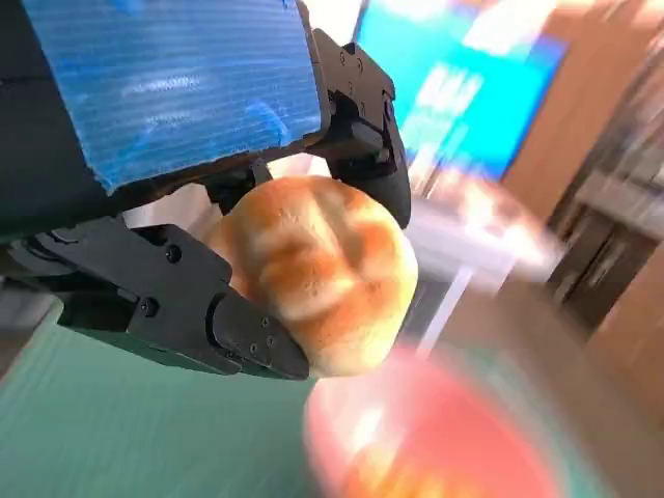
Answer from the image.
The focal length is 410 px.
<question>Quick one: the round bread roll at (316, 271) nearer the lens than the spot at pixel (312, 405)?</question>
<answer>Yep.</answer>
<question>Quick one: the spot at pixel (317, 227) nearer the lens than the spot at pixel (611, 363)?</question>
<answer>Yep.</answer>
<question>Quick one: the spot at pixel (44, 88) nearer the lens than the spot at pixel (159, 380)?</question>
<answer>Yep.</answer>
